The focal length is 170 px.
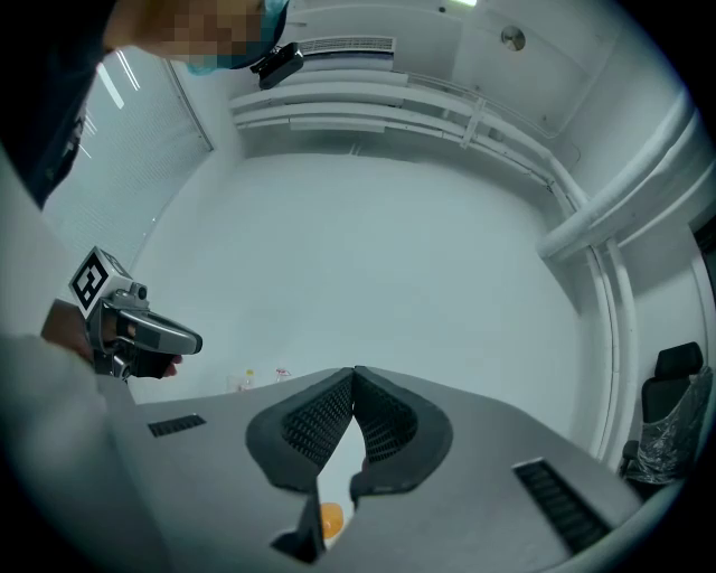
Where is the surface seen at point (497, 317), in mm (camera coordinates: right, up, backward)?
(812, -198, -806)

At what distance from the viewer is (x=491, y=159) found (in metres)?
1.409

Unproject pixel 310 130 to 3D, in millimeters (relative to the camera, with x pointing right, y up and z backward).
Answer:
(-530, 1729, -1481)

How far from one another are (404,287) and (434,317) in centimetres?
22.1

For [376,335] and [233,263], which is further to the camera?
[233,263]

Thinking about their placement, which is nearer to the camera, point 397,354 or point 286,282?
point 397,354

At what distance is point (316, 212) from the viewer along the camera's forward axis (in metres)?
1.026

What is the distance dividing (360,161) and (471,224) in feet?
3.341

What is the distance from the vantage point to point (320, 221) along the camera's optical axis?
999 millimetres

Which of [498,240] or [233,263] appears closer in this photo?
[233,263]

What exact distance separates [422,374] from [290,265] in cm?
87.0

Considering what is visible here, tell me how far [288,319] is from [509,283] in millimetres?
1343

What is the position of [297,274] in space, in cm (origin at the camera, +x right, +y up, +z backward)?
(-32.0, 4.5, -86.3)

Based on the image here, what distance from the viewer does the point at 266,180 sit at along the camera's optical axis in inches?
45.82

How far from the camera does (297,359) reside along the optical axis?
710mm

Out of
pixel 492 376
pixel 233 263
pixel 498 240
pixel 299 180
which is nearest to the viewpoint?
pixel 492 376

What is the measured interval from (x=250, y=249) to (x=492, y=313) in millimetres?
1488

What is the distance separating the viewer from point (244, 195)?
1.101 metres

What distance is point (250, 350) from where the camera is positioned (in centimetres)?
70.4

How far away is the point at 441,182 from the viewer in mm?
1185

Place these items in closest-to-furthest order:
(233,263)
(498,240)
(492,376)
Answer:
(492,376) → (233,263) → (498,240)

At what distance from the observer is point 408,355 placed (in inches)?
29.33

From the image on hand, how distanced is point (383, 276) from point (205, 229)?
132.3 cm
